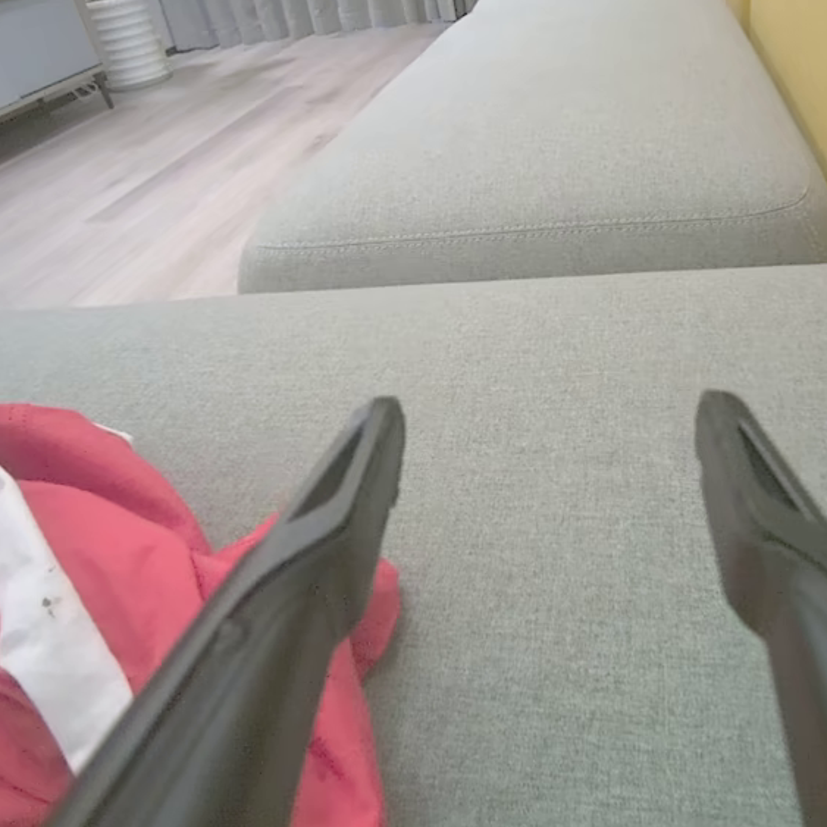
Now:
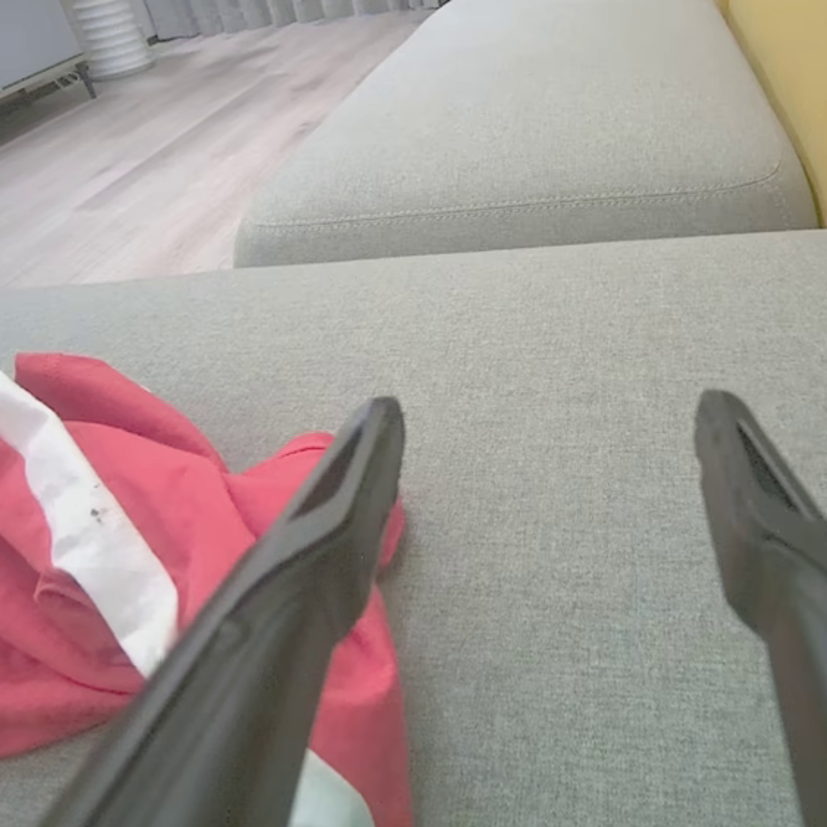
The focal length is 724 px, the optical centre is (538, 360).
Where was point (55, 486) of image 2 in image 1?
[7, 567]
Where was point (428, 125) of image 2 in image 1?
[440, 144]
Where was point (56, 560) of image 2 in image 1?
[1, 658]
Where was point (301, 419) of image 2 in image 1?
[293, 474]
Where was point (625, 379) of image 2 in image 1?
[648, 437]
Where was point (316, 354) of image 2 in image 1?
[313, 398]
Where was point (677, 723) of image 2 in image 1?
out of view
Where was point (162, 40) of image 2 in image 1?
[180, 51]
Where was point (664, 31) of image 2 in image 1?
[685, 48]
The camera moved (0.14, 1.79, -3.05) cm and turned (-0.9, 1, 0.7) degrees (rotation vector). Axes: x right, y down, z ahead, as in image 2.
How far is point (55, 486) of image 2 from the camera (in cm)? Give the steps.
Match in image 1: (7, 567)
Lens distortion: too large to triangulate
Depth by eye ≈ 24.1 cm
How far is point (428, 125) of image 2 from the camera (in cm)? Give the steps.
Match in image 1: (440, 144)
Lens distortion: small
Without the rotation = (440, 144) rotated by (0.9, -1, -0.7) degrees = (424, 132)
Parallax in y = 132 − 125 = 7 px, too small to triangulate
Depth by eye ≈ 74.3 cm
